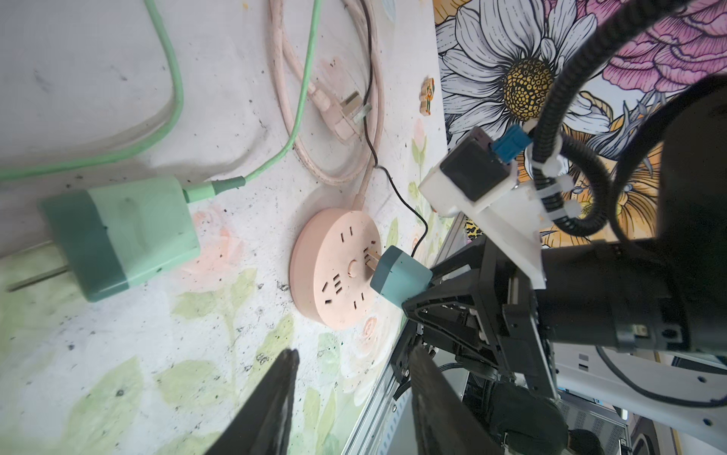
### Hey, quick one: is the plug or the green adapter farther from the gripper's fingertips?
the plug

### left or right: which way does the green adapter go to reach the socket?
right

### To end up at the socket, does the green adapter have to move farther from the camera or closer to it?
farther

